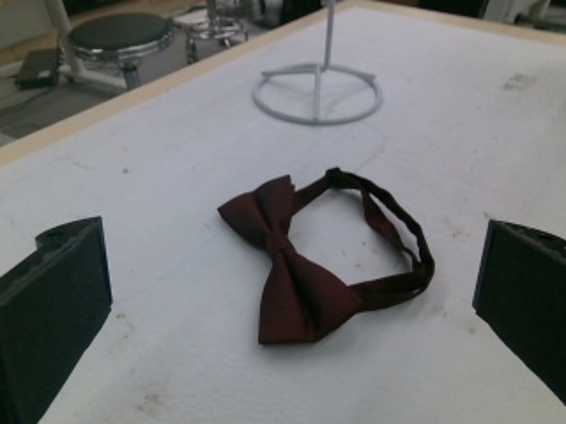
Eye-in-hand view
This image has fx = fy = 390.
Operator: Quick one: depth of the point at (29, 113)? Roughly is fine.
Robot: 172cm
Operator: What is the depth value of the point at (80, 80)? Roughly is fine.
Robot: 187cm
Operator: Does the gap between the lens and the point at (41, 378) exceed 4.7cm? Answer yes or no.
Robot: yes
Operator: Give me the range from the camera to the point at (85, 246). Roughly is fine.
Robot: 8cm
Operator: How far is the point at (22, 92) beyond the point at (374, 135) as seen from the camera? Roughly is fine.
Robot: 151cm
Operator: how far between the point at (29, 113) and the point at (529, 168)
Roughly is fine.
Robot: 202cm
